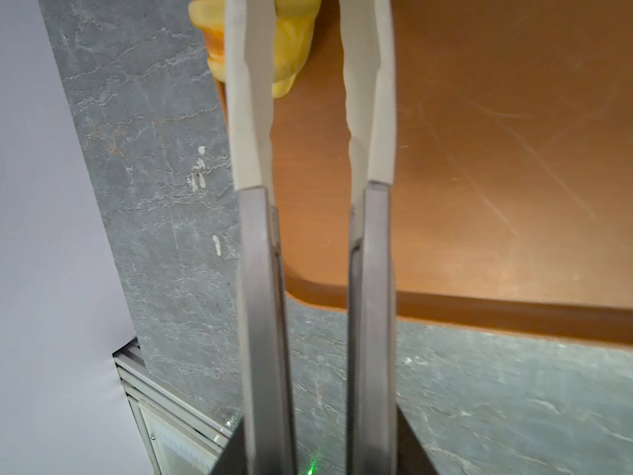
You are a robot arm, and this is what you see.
**Question:** Tell me the distance from the viewpoint to the spot at x=146, y=297. Use m. Number only.
**Answer:** 0.321

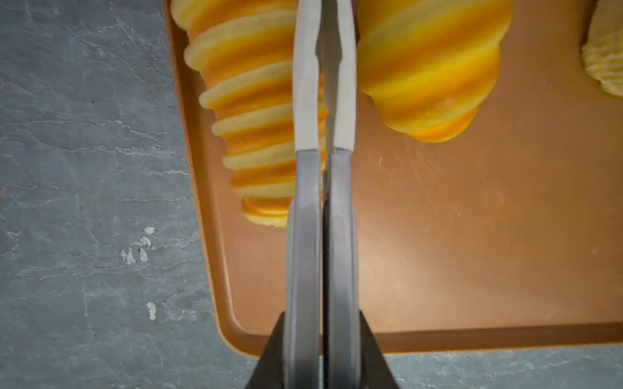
**Question:** Tell me the distance from the viewpoint to the spot at x=488, y=135. Use m. Number only.
**Answer:** 0.148

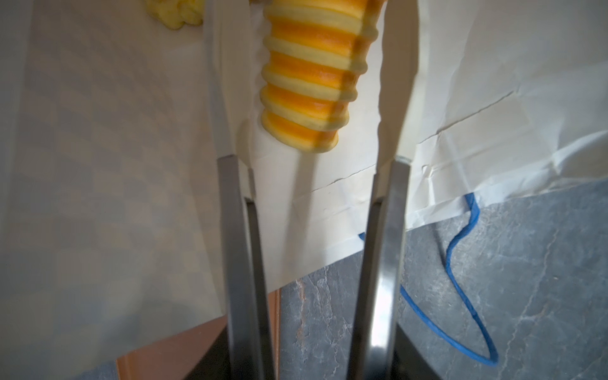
**Question:** Tell me the distance from the viewpoint to the spot at x=281, y=310. Use m. Number only.
**Answer:** 0.234

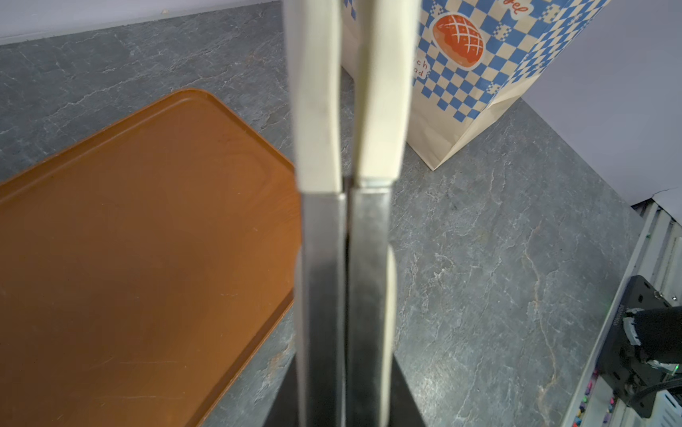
**Question:** Tell me the distance from the viewpoint to the spot at x=475, y=70. Use m. Number only.
**Answer:** 0.298

